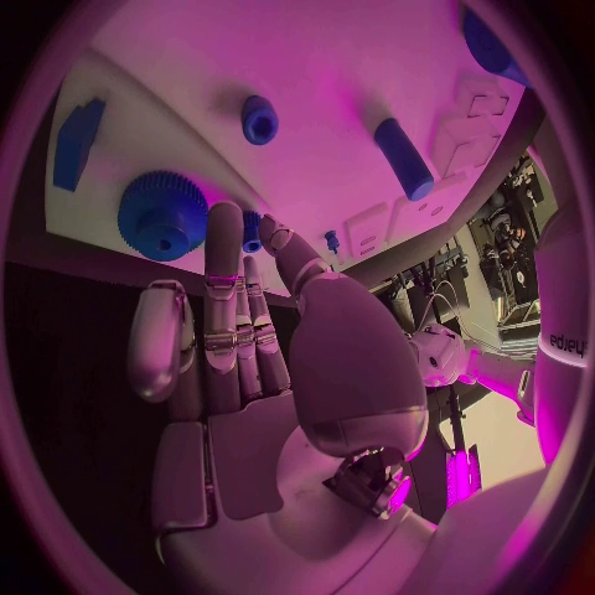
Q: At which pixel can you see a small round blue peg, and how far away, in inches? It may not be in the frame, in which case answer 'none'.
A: 258,119, 1.7 inches
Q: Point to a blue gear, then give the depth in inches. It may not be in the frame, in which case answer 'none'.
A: 164,213, 2.8 inches
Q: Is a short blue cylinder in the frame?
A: yes
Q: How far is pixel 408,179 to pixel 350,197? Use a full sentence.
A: The actual distance between pixel 408,179 and pixel 350,197 is close to 3.1 inches.
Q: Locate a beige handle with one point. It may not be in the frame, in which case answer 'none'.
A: none
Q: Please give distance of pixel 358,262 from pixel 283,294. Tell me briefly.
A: Straight-line distance, pixel 358,262 to pixel 283,294: 6.4 inches.
